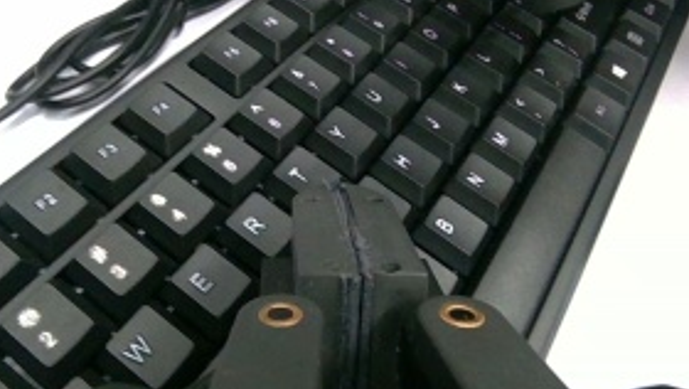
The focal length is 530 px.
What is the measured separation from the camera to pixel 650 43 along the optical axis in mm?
211

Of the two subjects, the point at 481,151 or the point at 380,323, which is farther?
the point at 481,151

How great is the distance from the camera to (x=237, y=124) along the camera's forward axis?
0.467ft

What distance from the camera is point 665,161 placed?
0.661 ft

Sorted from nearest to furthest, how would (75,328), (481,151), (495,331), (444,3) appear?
1. (495,331)
2. (75,328)
3. (481,151)
4. (444,3)

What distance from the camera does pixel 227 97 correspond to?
5.81 inches

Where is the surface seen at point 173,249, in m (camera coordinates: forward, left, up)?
(0.120, 0.040, -0.013)

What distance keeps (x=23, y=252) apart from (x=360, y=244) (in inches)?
3.04

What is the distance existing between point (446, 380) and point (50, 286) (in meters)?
0.085

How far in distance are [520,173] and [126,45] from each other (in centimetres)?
12.4

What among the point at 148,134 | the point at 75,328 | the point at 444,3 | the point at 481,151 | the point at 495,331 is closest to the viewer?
the point at 495,331

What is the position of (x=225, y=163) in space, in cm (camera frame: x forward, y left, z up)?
(13.2, 3.0, 0.8)

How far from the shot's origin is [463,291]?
137 mm

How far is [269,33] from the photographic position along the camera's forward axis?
6.30 inches

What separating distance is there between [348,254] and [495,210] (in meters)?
0.078

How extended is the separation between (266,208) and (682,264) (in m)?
0.133

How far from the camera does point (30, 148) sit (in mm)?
144

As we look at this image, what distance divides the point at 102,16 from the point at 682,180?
208 mm

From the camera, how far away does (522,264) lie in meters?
0.142

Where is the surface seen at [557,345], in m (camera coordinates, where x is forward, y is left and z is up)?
(0.150, -0.057, -0.041)

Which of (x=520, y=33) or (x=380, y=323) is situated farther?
(x=520, y=33)

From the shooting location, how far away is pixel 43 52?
0.158 metres
